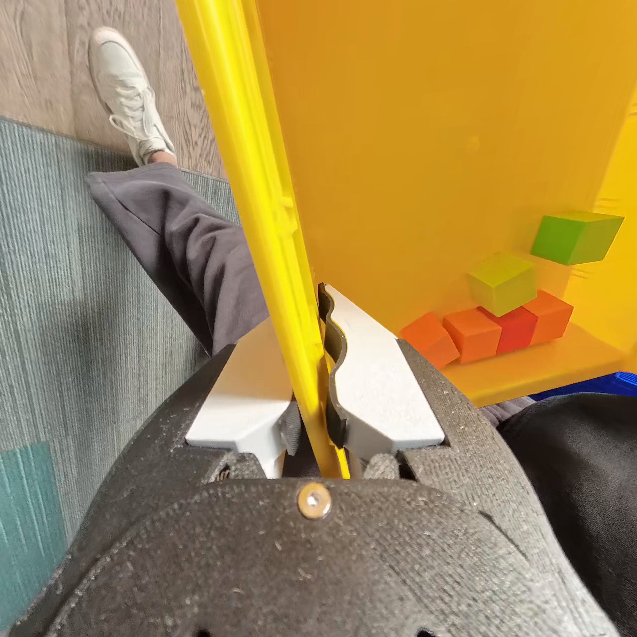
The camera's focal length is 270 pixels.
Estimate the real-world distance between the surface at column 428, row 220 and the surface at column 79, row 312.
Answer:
It comes to 98.3 centimeters.
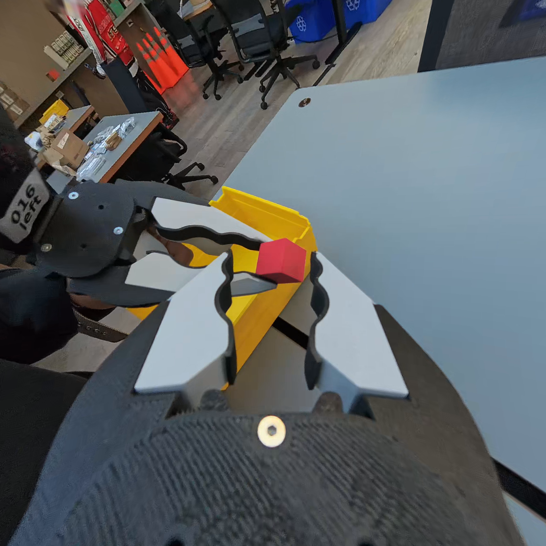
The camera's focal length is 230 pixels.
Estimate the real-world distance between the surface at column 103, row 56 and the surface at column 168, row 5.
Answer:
It comes to 105.1 centimeters.
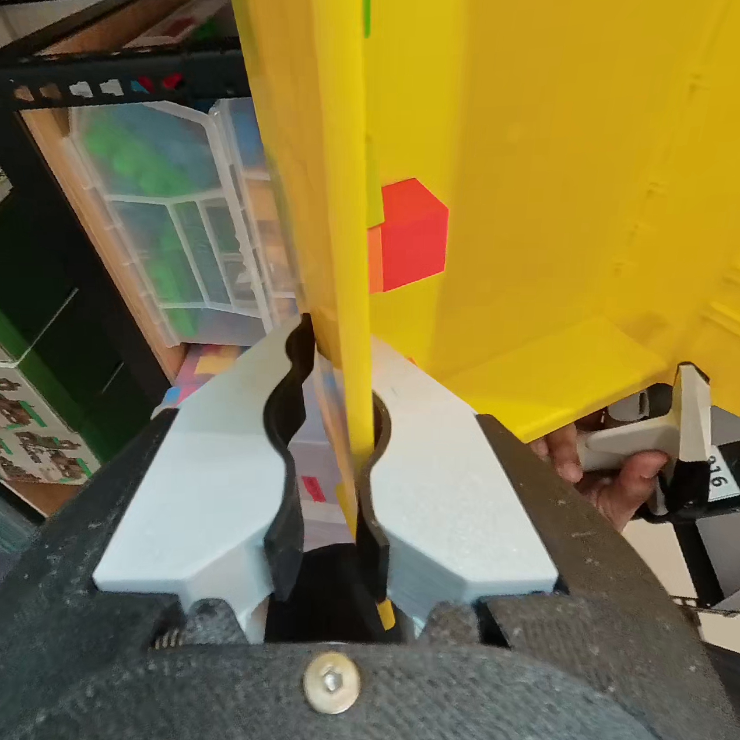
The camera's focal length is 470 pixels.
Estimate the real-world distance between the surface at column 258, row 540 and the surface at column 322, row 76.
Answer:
It comes to 6.6 centimeters.
